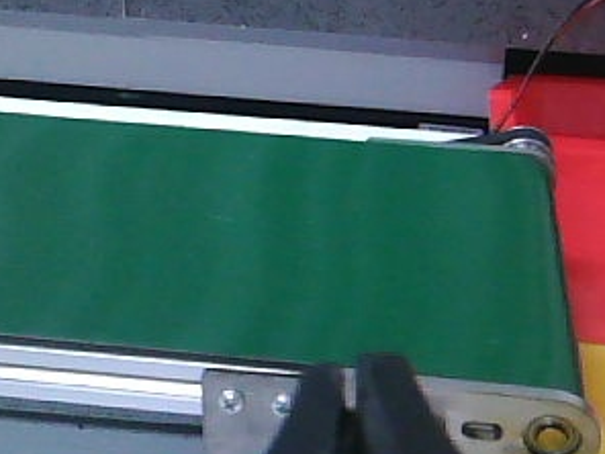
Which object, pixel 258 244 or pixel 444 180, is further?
pixel 444 180

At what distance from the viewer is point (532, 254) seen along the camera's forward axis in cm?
34.7

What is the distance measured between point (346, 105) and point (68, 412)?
322 millimetres

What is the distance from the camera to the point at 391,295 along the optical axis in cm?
32.6

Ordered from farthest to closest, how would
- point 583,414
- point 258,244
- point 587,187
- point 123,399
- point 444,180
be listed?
point 587,187 > point 444,180 > point 258,244 > point 123,399 > point 583,414

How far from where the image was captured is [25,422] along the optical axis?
0.377 meters

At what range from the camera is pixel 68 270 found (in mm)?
336

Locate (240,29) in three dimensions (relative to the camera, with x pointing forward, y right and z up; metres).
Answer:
(0.580, -0.036, 0.114)

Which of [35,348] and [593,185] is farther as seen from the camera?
[593,185]

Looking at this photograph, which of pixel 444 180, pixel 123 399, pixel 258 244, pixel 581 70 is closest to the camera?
pixel 123 399

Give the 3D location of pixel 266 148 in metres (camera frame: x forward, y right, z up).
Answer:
(0.416, -0.015, 0.033)

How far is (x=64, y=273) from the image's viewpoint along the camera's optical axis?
1.098 feet

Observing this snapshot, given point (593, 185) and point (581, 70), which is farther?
point (581, 70)

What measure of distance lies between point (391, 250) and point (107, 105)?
0.325m

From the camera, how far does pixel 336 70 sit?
590 mm

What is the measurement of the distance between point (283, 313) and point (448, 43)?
11.56 inches

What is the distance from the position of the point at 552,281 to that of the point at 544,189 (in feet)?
0.207

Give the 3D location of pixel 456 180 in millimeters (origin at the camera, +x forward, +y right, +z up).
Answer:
(393, 61, 18)

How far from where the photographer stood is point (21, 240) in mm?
352

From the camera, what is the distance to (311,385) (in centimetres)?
10.8

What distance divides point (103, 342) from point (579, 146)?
13.78 inches

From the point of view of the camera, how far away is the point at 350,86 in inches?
23.45

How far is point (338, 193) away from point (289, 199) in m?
0.019
